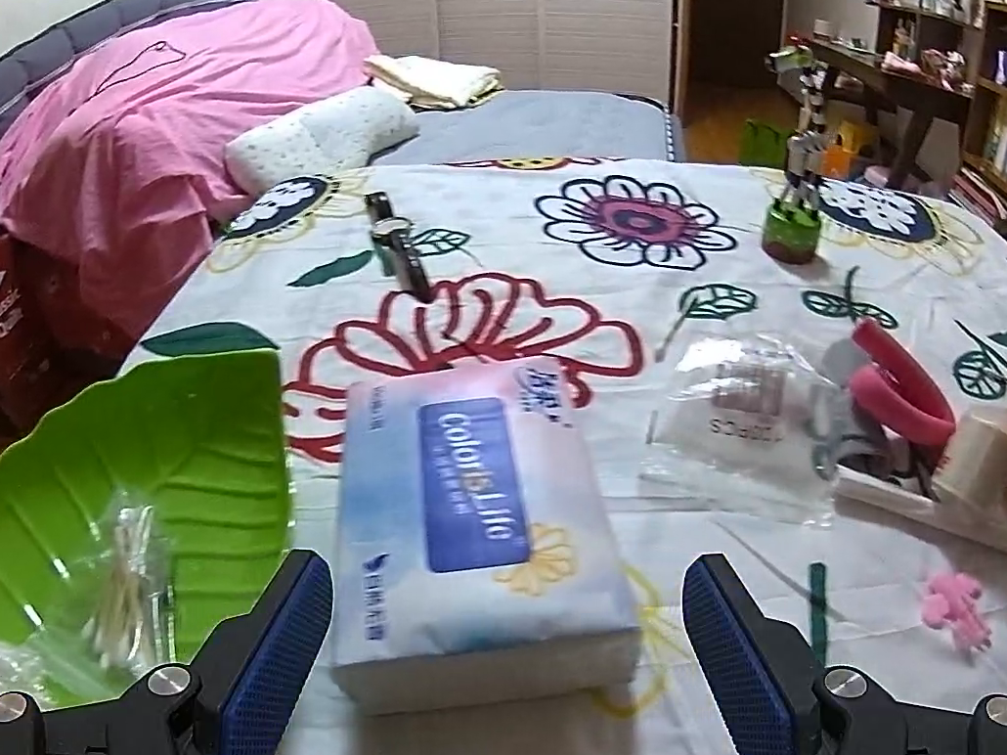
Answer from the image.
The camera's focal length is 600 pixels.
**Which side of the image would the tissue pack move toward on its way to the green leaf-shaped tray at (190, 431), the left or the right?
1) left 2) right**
1) left

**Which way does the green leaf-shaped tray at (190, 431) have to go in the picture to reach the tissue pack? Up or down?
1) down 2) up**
1) down

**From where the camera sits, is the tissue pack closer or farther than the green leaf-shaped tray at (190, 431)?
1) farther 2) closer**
2) closer

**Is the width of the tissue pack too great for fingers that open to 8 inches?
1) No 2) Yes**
1) No

